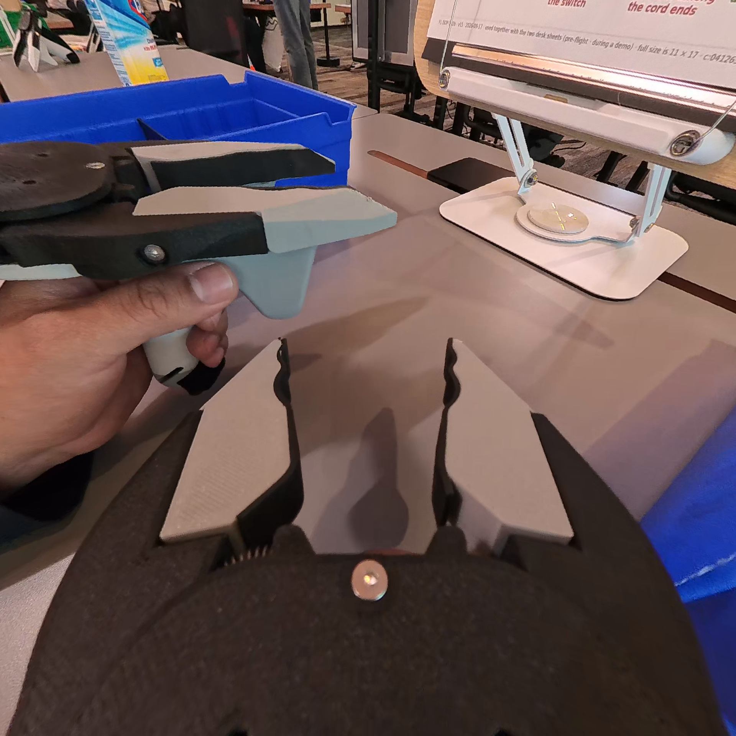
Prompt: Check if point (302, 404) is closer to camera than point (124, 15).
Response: yes

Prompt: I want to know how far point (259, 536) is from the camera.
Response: 67 mm

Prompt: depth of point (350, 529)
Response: 160 mm

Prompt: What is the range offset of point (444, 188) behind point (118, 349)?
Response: 298 mm

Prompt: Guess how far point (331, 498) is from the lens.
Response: 169 mm

